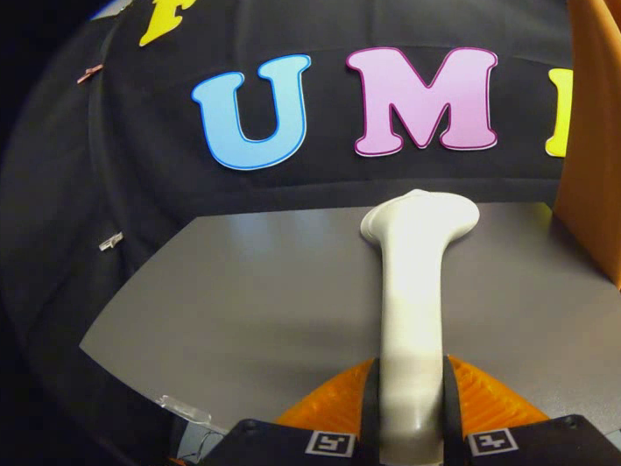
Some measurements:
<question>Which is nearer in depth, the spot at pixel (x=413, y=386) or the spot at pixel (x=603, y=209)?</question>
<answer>the spot at pixel (x=413, y=386)</answer>
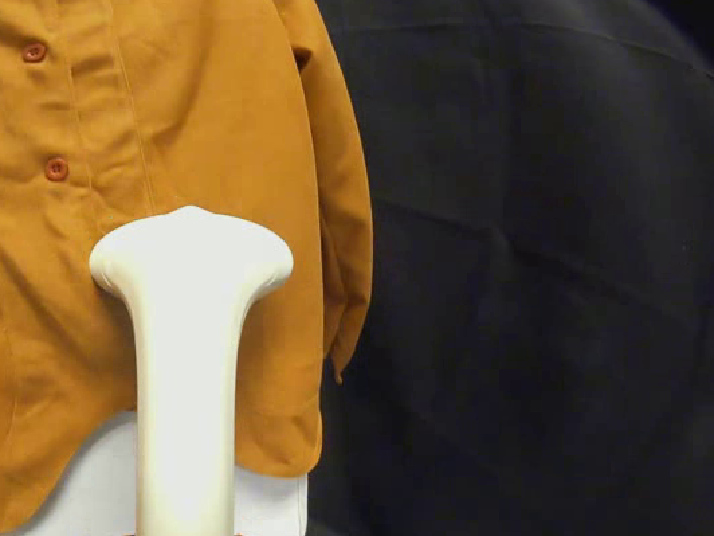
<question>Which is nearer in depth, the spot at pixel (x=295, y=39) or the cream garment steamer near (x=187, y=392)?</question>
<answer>the cream garment steamer near (x=187, y=392)</answer>
